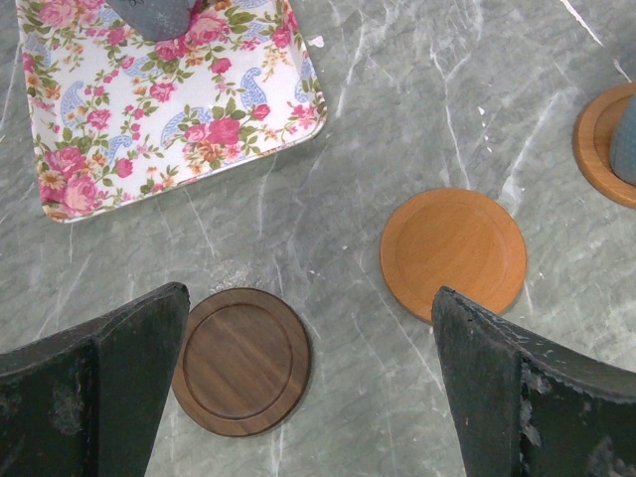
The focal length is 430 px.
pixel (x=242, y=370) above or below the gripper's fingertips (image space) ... Below
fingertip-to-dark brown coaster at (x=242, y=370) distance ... 13.9 centimeters
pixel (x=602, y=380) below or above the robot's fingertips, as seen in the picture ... Below
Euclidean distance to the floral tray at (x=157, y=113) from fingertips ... 24.3 centimeters
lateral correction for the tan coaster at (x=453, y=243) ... Right
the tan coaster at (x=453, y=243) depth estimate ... 27.2 centimeters
